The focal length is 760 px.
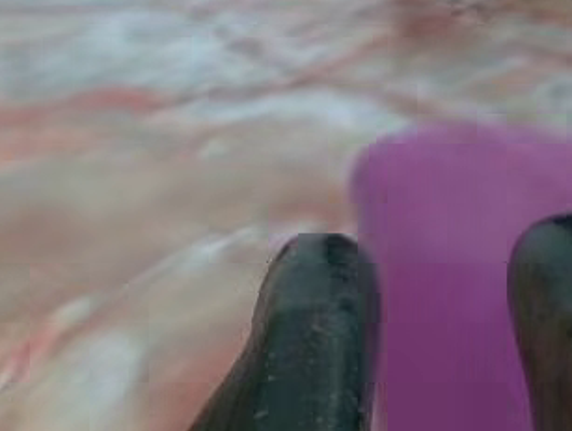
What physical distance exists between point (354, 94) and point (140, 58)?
162 mm

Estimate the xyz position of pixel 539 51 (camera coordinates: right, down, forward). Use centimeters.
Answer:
(20.7, -13.5, 60.4)

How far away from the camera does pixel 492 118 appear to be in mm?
457

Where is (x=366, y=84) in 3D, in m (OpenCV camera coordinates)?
(0.054, -0.088, 0.511)

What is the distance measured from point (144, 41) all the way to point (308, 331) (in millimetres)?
557

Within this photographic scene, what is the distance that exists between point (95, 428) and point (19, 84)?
13.11 inches

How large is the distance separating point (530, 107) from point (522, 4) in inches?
13.27

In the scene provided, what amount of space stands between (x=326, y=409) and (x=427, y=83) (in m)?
0.477

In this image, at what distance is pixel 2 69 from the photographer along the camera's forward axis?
529mm

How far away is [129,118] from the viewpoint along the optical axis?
449 mm

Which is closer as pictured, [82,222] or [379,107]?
[82,222]

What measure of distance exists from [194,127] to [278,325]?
0.367 metres

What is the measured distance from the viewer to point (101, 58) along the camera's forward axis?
1.820ft

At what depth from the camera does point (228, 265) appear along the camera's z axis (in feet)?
0.980

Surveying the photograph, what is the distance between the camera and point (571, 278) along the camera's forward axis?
0.262ft

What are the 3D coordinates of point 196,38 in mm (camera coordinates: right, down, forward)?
(-69, -139, 614)

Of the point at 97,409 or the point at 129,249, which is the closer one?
the point at 97,409

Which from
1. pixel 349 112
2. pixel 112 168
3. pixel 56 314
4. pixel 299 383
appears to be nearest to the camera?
pixel 299 383

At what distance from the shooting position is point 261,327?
7.9 centimetres

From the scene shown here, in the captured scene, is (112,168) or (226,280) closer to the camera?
(226,280)

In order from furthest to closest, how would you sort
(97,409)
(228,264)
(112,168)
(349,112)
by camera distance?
1. (349,112)
2. (112,168)
3. (228,264)
4. (97,409)

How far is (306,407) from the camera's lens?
0.063 meters

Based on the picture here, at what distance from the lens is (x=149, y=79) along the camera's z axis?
51.5cm
